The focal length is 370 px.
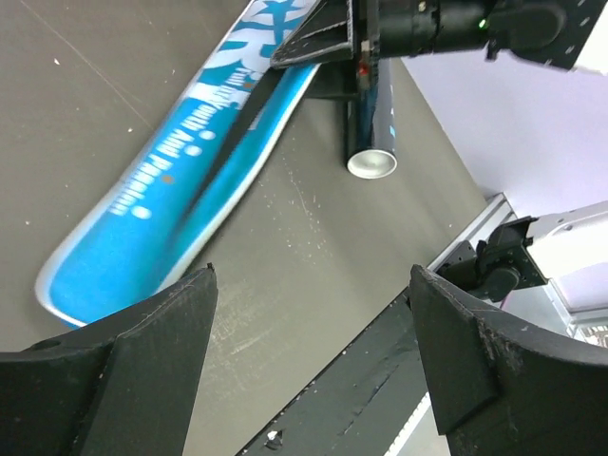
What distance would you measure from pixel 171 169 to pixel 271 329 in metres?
0.187

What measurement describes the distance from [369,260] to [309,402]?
0.195 meters

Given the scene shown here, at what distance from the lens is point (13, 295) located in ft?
0.911

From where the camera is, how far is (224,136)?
342mm

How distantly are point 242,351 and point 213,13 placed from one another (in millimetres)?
425

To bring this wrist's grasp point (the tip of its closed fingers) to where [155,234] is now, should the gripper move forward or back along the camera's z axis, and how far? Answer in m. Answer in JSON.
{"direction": "forward", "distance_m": 0.140}

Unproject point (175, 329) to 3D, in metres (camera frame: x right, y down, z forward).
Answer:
(-0.038, 0.029, 0.106)

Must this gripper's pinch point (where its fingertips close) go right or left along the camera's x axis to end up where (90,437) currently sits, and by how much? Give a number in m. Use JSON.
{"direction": "left", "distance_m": 0.042}

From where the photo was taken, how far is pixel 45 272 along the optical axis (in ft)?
0.960

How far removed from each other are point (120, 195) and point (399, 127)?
483 mm

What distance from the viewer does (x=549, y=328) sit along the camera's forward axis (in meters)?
0.694

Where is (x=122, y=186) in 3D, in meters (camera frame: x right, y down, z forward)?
(-0.157, -0.035, 0.309)

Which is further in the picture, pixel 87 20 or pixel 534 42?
pixel 87 20

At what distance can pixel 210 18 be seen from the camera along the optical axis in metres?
0.479

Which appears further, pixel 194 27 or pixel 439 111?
pixel 439 111

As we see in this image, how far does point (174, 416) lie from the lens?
10.6 centimetres

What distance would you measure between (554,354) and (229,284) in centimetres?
33.7

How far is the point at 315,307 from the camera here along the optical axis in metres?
0.426

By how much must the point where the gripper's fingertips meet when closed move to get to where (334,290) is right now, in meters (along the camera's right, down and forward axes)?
(0.030, 0.055, 0.299)

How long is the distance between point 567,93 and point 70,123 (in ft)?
2.407

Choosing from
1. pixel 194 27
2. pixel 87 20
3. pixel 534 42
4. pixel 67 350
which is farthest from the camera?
pixel 194 27

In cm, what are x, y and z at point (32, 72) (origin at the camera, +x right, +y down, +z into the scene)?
(-25.3, -14.3, 33.7)

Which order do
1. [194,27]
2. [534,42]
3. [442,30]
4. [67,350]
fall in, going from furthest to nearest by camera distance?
1. [194,27]
2. [442,30]
3. [534,42]
4. [67,350]

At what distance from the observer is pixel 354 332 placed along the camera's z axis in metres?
0.445

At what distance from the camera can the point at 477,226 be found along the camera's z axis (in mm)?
679

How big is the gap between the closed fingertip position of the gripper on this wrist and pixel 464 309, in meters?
0.065

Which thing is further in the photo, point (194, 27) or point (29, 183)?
point (194, 27)
